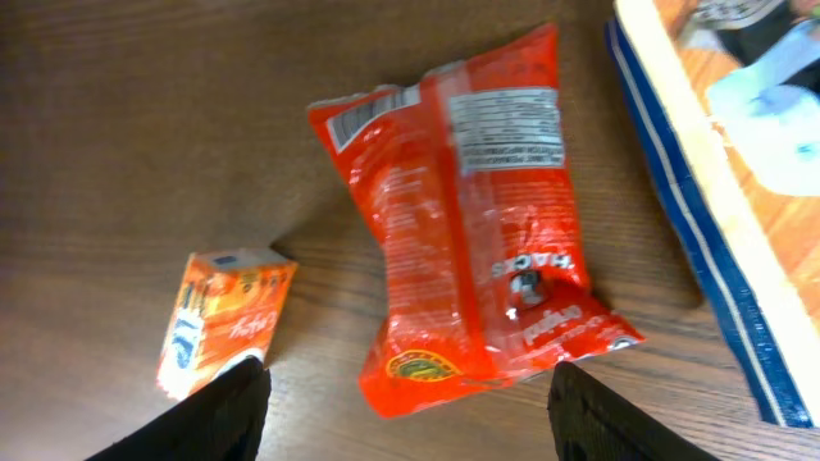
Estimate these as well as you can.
- Tool tip moves 40 millimeters along its heading. Still short of the red snack packet at (445, 146) afterwards? Write 1 for yes and 0 for no.
- 1
- Vertical offset of the red snack packet at (445, 146) w.r.t. gripper axis, end-effector frame.
- up by 36 millimeters
- Does reaching the orange packet at (232, 295) mean moving the hand left or right?
- left
- Tell me the sideways offset of the red snack packet at (445, 146) relative to the end effector.
- right by 14 millimeters
